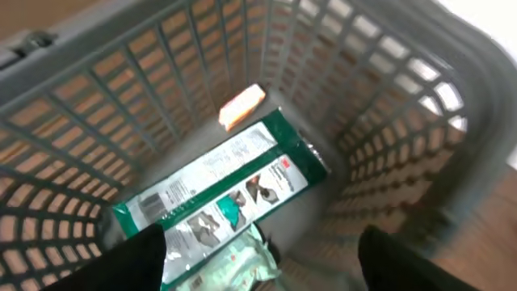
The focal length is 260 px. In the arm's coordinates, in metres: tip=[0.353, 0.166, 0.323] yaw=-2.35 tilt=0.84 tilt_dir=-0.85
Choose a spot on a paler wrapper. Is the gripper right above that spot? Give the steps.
Paler wrapper: pixel (234, 263)
Going straight down, the gripper lands at: (240, 247)
Offset right in the picture ≈ -0.007 m
Offset up in the picture ≈ -0.020 m
Picture right, in the arm's axes = (cos(yaw), sin(yaw)) = (cos(-2.35), sin(-2.35)) = (-0.703, -0.711)
Picture up, in the arm's axes = (-sin(yaw), cos(yaw)) = (0.711, -0.703)
Move = offset right * picture right + offset up * picture up = -0.007 * (-0.703, -0.711) + (-0.020) * (0.711, -0.703) = (-0.009, 0.019) m
Target = tip + move = (0.353, 0.166) + (-0.009, 0.019) = (0.344, 0.185) m
Length of the move = sqrt((-0.009)^2 + 0.019^2) = 0.021 m
Lined up (within 0.02 m)? 0.021 >= 0.02, so no
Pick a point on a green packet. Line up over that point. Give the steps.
Green packet: pixel (218, 190)
Going straight down, the gripper lands at: (240, 247)
Offset right in the picture ≈ -0.036 m
Offset up in the picture ≈ 0.079 m
Picture right, in the arm's axes = (cos(yaw), sin(yaw)) = (cos(-2.35), sin(-2.35)) = (-0.703, -0.711)
Picture up, in the arm's axes = (-sin(yaw), cos(yaw)) = (0.711, -0.703)
Move = offset right * picture right + offset up * picture up = -0.036 * (-0.703, -0.711) + 0.079 * (0.711, -0.703) = (0.081, -0.030) m
Target = tip + move = (0.353, 0.166) + (0.081, -0.030) = (0.434, 0.136) m
Length of the move = sqrt(0.081^2 + (-0.030)^2) = 0.086 m
Lined up to begin with (within 0.02 m)? 0.086 >= 0.02, so no
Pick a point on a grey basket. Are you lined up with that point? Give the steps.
Grey basket: pixel (388, 105)
Going straight down, the gripper lands at: (240, 247)
Offset right in the picture ≈ 0.161 m
Offset up in the picture ≈ 0.153 m
Picture right, in the arm's axes = (cos(yaw), sin(yaw)) = (cos(-2.35), sin(-2.35)) = (-0.703, -0.711)
Picture up, in the arm's axes = (-sin(yaw), cos(yaw)) = (0.711, -0.703)
Move = offset right * picture right + offset up * picture up = 0.161 * (-0.703, -0.711) + 0.153 * (0.711, -0.703) = (-0.004, -0.222) m
Target = tip + move = (0.353, 0.166) + (-0.004, -0.222) = (0.349, -0.056) m
Length of the move = sqrt((-0.004)^2 + (-0.222)^2) = 0.222 m
Lined up (within 0.02 m)? 0.222 >= 0.02, so no
